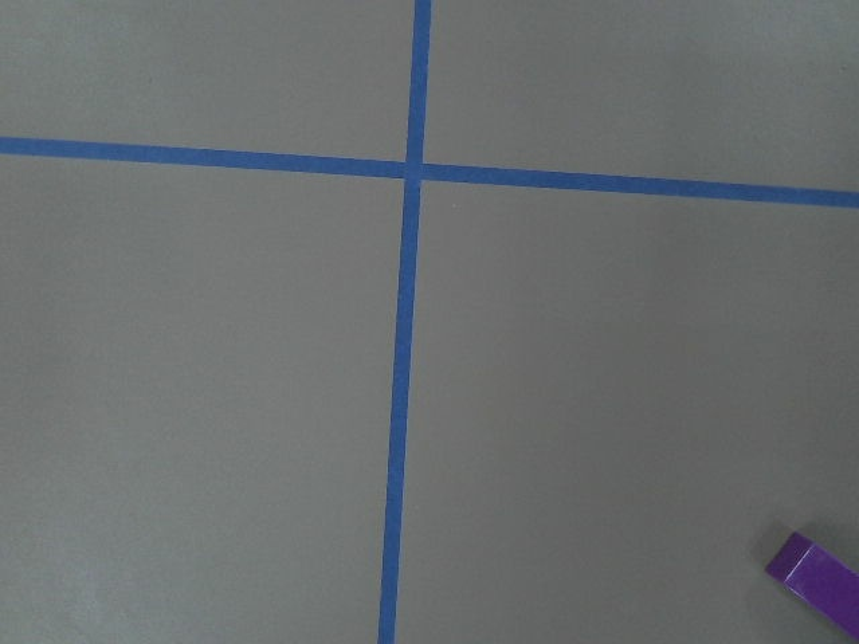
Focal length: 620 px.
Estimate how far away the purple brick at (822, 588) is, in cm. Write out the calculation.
Real size ≈ 3.1 cm
Opposite edges: (810, 605), (842, 562)
Apparent size = sqrt((842 - 810)^2 + (605 - 562)^2) = 54 px
Distance = focal length * real size / apparent size = 620 * 3.1 / 54 = 35.6 cm
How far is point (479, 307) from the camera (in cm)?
37.3
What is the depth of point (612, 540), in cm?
37.8
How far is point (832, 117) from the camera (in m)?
0.374
